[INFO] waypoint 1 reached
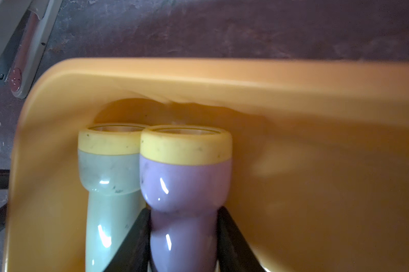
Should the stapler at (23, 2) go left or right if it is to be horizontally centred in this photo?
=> right
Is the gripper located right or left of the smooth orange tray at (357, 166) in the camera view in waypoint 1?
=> left
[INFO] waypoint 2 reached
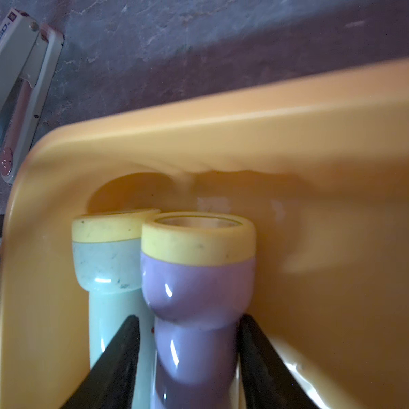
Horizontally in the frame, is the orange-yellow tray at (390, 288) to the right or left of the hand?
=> right
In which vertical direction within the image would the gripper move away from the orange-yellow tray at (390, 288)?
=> down
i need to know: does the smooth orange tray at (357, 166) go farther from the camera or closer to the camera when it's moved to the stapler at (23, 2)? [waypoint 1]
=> farther
